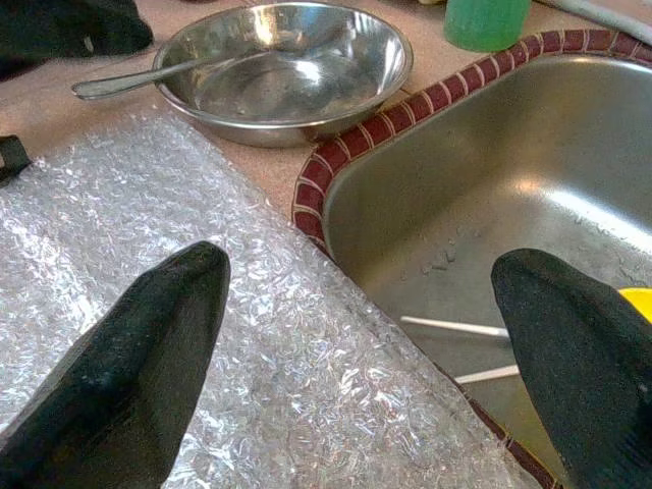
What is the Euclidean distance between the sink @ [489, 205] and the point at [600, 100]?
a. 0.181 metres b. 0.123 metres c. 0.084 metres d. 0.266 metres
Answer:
b
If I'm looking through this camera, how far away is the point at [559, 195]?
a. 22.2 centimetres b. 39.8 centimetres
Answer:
b
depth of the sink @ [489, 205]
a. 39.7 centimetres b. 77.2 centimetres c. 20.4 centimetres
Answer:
a
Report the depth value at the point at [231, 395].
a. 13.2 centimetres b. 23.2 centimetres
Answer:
a
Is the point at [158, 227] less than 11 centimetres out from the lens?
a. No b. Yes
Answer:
a
